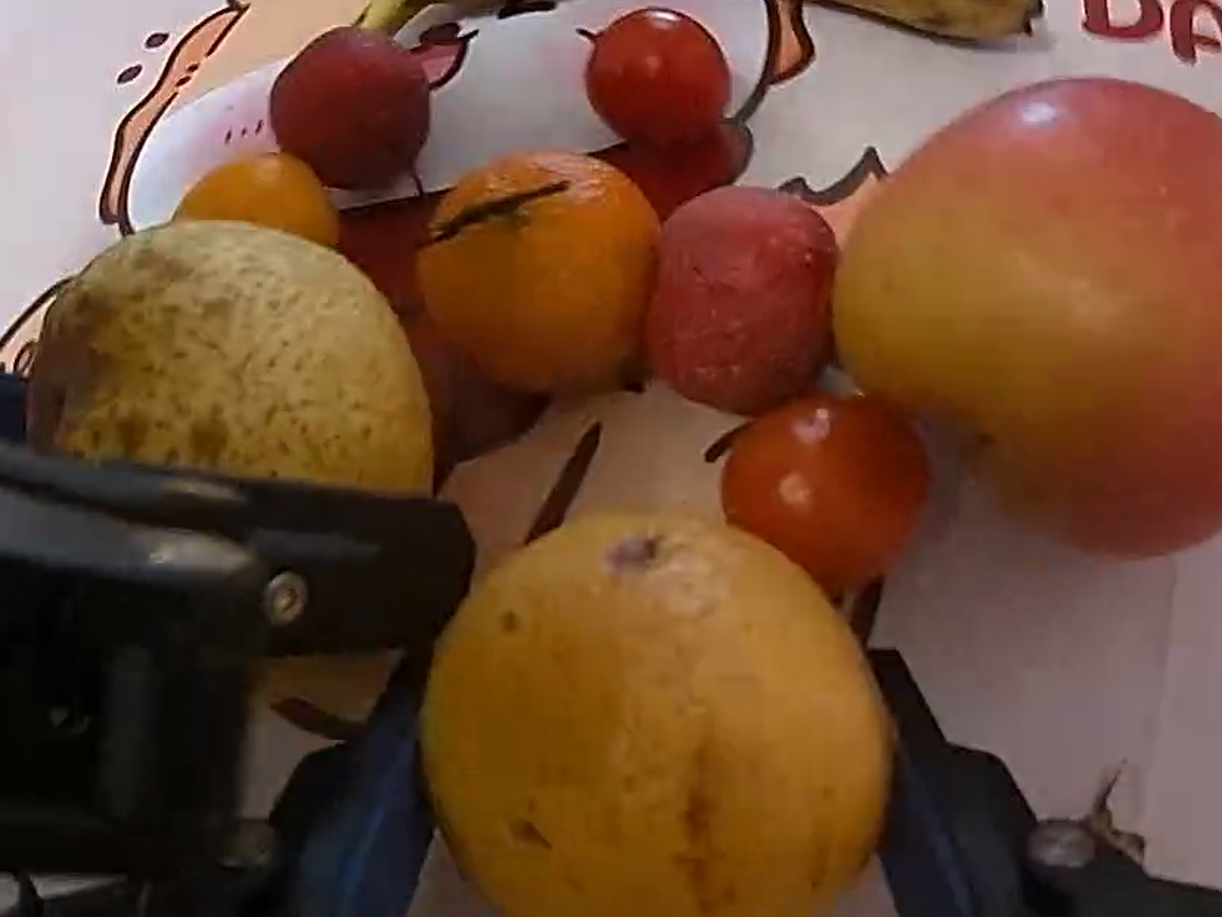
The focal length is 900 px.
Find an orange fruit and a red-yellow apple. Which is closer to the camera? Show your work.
Orange fruit: at (536, 266), depth ≈ 12.7 cm
Red-yellow apple: at (1092, 279), depth ≈ 8.8 cm
Compare the depths: 8.8 < 12.7
Closer to the camera: red-yellow apple
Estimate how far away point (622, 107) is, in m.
0.161
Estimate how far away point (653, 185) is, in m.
0.171
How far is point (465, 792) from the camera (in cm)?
8.7
